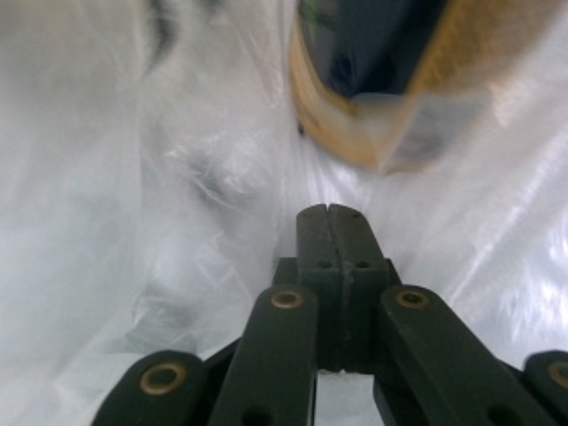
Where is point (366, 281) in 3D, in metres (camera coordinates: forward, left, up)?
(0.076, -0.016, -0.014)

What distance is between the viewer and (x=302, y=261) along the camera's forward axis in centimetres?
8.0

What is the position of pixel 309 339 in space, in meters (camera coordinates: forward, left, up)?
(0.059, -0.004, -0.020)

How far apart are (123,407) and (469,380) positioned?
0.05 meters

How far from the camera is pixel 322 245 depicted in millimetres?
87

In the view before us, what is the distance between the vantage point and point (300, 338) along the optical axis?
60 mm

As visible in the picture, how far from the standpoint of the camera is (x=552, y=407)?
1.93 inches

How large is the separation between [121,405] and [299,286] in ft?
0.11

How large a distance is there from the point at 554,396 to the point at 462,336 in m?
0.01

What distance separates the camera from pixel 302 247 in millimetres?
86

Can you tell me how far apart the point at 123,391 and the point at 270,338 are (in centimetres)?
2.2

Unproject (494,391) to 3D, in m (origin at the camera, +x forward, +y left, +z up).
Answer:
(0.049, -0.027, -0.023)

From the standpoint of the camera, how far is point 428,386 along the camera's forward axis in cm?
5.1

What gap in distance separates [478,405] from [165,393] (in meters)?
0.04

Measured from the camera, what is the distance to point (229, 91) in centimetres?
11.5

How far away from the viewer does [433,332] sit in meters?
0.06

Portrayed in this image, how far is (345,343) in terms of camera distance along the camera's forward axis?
78 mm
